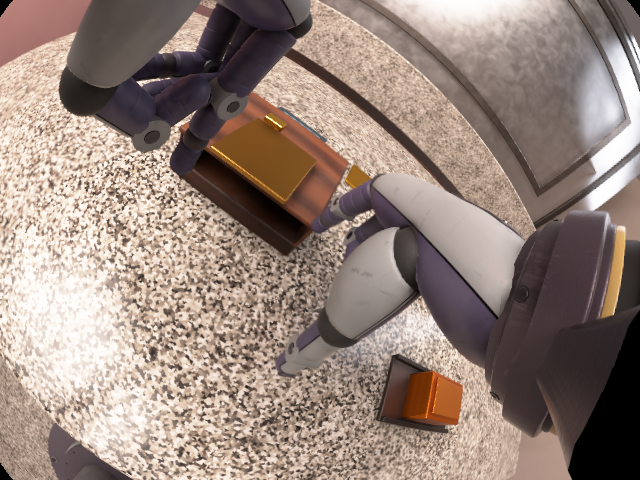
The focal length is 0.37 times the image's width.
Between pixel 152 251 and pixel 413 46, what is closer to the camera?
pixel 152 251

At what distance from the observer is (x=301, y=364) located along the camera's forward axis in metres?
0.12

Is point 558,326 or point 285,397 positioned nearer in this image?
point 558,326

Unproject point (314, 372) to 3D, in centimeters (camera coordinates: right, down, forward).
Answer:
(-0.6, 14.7, 23.2)

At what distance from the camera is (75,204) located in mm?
155

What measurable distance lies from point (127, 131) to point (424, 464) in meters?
0.50

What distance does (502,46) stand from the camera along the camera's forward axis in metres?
0.52

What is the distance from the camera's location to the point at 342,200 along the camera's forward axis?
0.17m

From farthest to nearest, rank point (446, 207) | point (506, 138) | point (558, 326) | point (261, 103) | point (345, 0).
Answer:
point (506, 138) > point (345, 0) > point (261, 103) > point (446, 207) > point (558, 326)

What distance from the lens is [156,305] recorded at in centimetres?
17.7

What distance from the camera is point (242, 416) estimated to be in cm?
17.0

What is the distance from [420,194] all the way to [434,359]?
0.38m

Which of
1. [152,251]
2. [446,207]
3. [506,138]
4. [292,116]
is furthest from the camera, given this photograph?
[506,138]

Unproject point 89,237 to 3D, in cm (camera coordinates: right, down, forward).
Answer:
(-23.5, -0.3, 15.7)

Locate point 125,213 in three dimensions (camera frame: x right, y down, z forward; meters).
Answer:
(-0.210, -0.029, 0.192)

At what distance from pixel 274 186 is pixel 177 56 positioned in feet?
0.46

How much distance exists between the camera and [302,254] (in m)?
0.30

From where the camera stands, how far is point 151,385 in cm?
14.0

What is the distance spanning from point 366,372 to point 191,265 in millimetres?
245

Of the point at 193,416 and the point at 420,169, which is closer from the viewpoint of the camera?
the point at 193,416

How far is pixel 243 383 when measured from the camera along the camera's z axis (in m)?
0.19

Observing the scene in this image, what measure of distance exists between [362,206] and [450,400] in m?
0.31

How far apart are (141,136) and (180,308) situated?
0.17 meters
